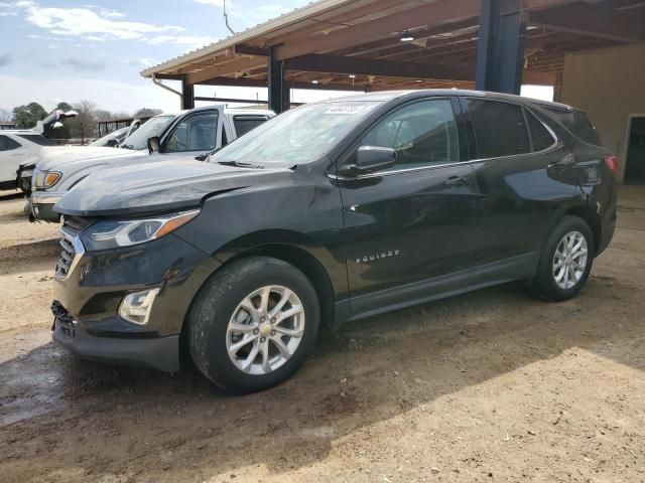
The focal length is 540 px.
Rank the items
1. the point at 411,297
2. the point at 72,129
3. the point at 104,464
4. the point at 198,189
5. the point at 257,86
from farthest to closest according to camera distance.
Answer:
the point at 72,129 → the point at 257,86 → the point at 411,297 → the point at 198,189 → the point at 104,464

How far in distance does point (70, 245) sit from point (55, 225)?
7048 mm

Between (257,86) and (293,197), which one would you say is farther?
(257,86)

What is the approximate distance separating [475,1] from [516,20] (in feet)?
3.30

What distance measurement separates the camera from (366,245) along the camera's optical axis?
3498 mm

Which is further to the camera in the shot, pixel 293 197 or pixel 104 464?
pixel 293 197

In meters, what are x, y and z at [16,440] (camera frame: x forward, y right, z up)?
(2.82, -1.60, -1.04)

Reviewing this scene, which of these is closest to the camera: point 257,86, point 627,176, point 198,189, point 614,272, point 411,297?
point 198,189

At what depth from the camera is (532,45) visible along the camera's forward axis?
504 inches

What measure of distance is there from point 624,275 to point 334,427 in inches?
174

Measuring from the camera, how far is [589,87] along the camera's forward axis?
15672 millimetres

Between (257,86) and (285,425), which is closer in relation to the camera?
(285,425)

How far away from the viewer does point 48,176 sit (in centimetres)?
714

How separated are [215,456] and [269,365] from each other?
701 millimetres

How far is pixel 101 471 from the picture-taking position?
99.8 inches

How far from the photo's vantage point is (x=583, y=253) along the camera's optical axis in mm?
4984

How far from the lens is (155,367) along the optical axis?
9.71 feet

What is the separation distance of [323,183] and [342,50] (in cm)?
1218

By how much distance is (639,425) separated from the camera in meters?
2.92

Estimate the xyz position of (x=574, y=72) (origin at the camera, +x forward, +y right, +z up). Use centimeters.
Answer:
(1595, 749, 501)

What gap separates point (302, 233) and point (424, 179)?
3.55ft

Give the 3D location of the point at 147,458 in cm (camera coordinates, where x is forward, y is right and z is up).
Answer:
(263, -86, -106)

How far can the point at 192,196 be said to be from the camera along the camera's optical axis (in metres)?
3.02
